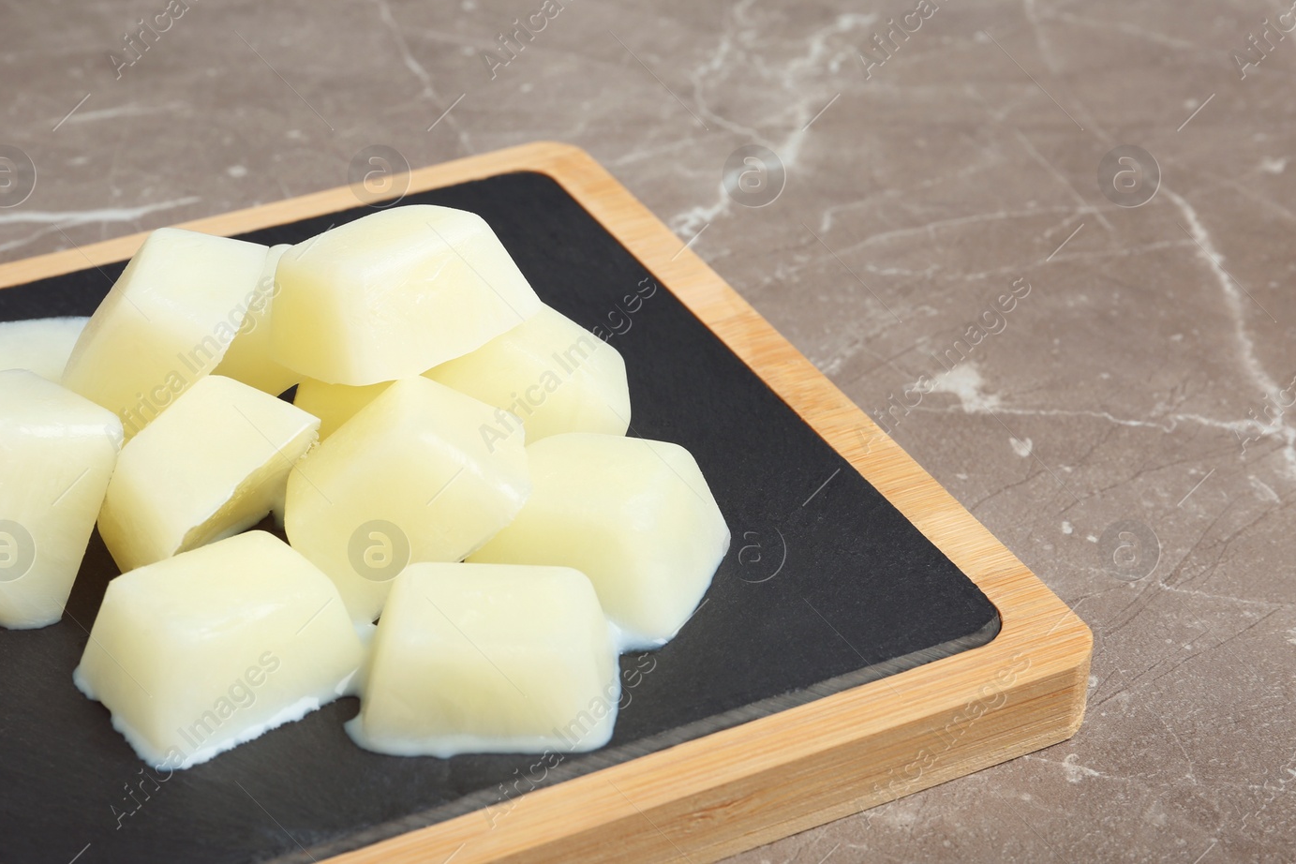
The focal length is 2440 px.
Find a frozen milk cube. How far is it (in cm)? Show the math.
Location: (216, 648)
Opposite edges: (81, 691), (342, 606)
Span in pixels = sqrt((342 - 81)**2 + (691 - 606)**2) = 274 px
True span ~ 3.4 cm
Distance = focal length * true span / span in pixels = 2440 * 3.4 / 274 = 30.3 cm
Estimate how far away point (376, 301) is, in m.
0.321
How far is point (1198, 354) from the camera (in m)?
0.391
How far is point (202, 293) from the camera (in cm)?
33.1
